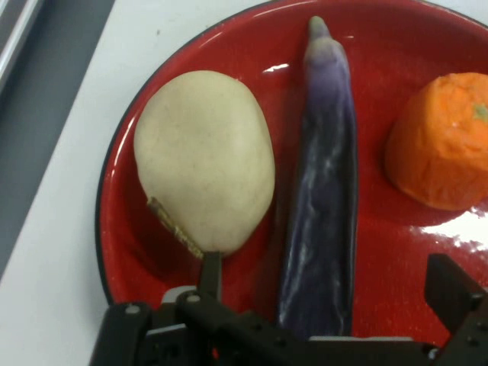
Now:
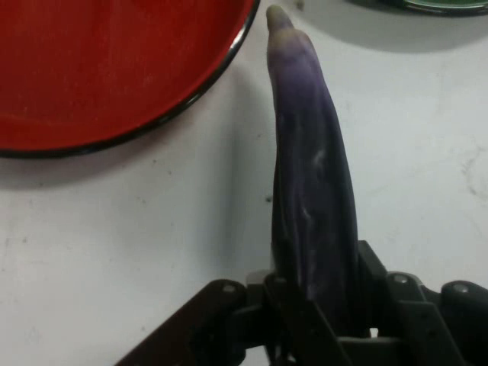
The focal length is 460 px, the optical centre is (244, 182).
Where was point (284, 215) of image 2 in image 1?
moved
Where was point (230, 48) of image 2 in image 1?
out of view
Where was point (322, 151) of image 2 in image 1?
moved
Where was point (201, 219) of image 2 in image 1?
out of view
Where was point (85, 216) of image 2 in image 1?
out of view
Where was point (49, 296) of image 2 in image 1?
out of view
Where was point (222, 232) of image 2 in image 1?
out of view
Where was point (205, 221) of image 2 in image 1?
out of view
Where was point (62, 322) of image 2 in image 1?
out of view
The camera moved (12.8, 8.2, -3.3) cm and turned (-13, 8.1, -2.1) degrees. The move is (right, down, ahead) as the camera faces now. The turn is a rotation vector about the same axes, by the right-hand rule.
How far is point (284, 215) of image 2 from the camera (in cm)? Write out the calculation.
Same point in image 1: it moved, so can't triangulate
Estimated depth: about 16.2 cm
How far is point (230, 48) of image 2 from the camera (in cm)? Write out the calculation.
Same point in image 1: out of view, so can't triangulate
Estimated depth: about 25.3 cm
